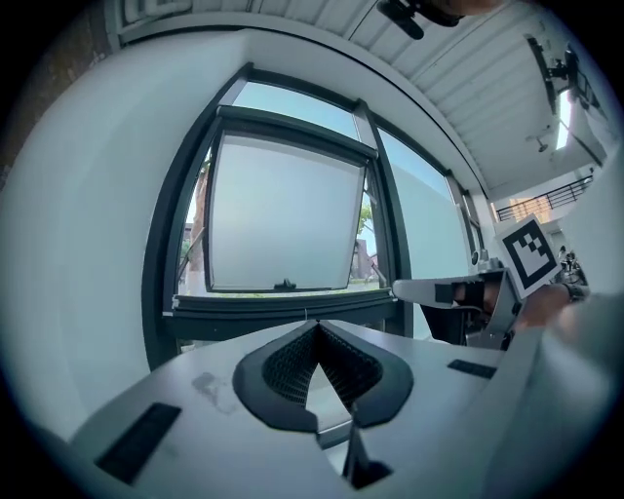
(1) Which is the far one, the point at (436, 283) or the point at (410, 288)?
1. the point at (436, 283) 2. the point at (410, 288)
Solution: 2
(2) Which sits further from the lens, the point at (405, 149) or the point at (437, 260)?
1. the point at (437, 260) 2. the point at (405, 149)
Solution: 2
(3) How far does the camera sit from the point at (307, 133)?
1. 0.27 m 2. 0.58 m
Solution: 2
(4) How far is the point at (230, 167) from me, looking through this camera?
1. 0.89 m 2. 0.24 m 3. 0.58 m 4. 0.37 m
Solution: 3
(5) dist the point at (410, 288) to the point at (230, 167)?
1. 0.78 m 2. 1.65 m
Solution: 1
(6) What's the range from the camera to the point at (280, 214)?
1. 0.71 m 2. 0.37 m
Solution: 1
